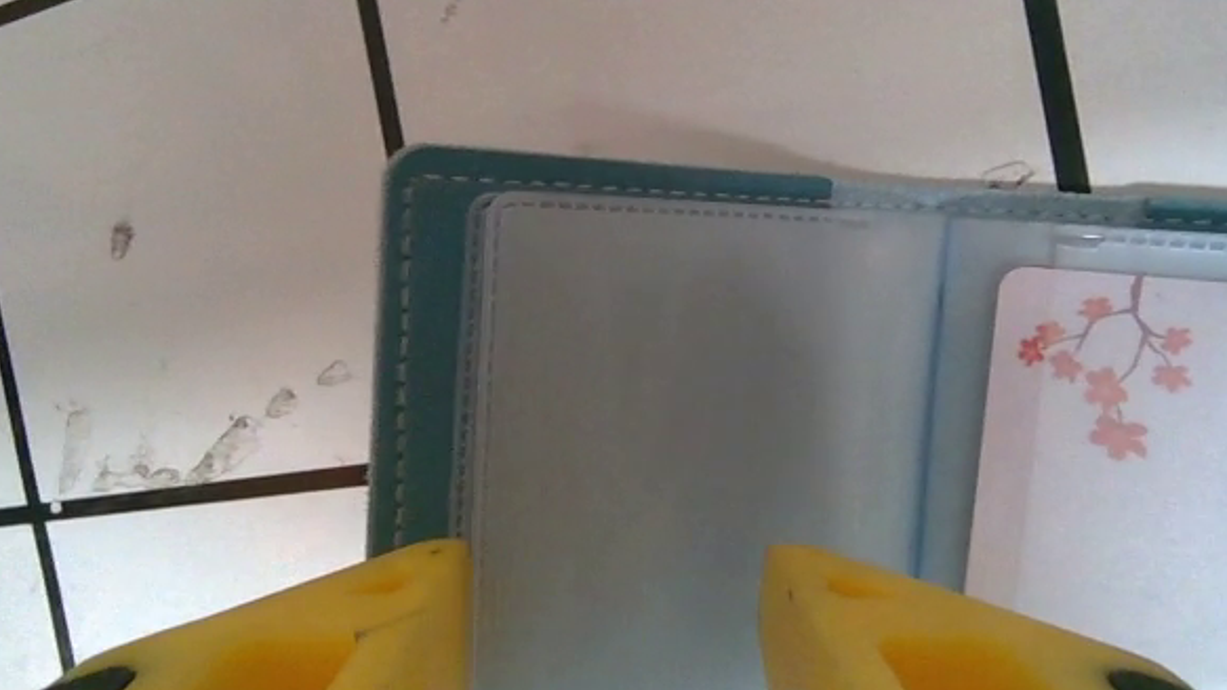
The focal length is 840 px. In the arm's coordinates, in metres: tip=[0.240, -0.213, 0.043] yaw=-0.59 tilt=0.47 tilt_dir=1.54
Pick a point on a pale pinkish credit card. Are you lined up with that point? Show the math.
Pale pinkish credit card: pixel (1129, 476)
Going straight down, the gripper lands at: (629, 563)
Gap right in the picture ≈ 0.062 m
Gap up in the picture ≈ 0.007 m
Picture right, in the arm's axes = (cos(yaw), sin(yaw)) = (cos(-0.59), sin(-0.59)) = (0.831, -0.556)
Picture up, in the arm's axes = (-sin(yaw), cos(yaw)) = (0.556, 0.831)
Move = gap right * picture right + gap up * picture up = 0.062 * (0.831, -0.556) + 0.007 * (0.556, 0.831) = (0.055, -0.029) m
New position = tip + move = (0.240, -0.213) + (0.055, -0.029) = (0.295, -0.242) m
Distance to move = sqrt(0.055^2 + (-0.029)^2) = 0.062 m
Lined up (within 0.02 m)? 0.062 >= 0.02, so no
